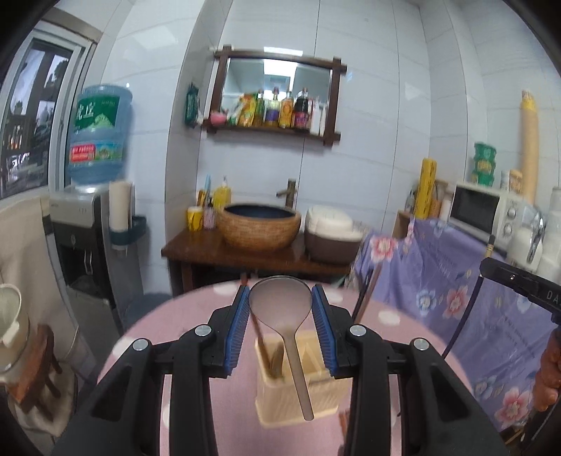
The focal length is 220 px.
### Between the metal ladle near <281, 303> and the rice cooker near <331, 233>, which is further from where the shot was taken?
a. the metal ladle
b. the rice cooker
b

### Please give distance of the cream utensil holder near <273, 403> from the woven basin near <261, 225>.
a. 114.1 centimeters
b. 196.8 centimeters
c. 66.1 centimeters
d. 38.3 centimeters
c

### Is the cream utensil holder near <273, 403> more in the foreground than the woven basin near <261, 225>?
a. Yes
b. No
a

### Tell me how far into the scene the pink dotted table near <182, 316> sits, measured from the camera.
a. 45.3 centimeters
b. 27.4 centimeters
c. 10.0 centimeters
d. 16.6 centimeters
a

